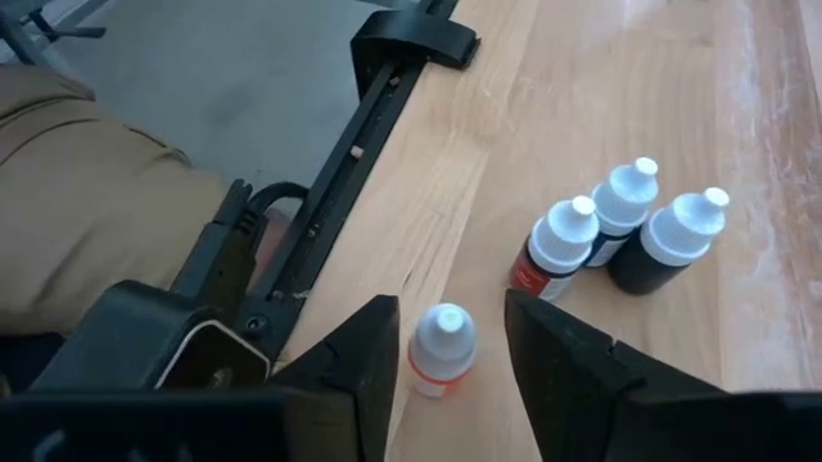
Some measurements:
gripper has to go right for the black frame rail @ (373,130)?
Nope
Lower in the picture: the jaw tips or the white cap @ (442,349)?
The white cap @ (442,349)
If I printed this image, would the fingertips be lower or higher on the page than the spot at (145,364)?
Higher
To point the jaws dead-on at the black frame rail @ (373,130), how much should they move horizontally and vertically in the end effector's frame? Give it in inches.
Left: 1.1 in; up: 1.3 in
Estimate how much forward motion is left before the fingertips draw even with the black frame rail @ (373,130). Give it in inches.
3.8 in
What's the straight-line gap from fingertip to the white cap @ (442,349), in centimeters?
1.6 cm
